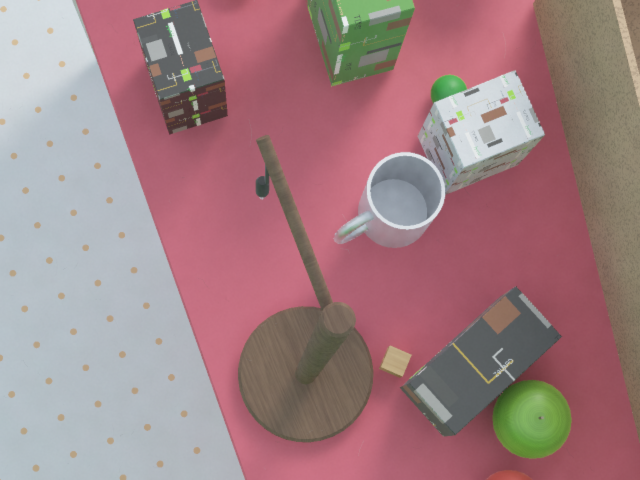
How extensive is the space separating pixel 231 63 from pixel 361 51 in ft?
0.50

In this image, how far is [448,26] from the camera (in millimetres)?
1254

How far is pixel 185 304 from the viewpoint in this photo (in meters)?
1.19

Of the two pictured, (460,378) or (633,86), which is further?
(460,378)

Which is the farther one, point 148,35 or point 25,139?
point 25,139

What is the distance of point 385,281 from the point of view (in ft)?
3.96

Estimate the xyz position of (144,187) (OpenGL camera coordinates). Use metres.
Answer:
(-0.170, 0.051, -1.211)

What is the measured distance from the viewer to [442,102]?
3.659 feet

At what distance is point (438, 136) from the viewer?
1.15 m

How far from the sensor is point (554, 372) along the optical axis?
120.0 centimetres

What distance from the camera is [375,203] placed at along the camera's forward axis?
3.987 ft

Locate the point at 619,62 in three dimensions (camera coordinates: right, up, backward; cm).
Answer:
(25.1, 14.8, -104.6)

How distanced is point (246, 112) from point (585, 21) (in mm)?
337

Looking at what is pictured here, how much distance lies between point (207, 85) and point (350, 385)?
0.31 metres

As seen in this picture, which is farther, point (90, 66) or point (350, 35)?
point (90, 66)

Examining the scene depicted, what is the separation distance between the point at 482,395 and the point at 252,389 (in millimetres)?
215

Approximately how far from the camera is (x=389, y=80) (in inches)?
48.87
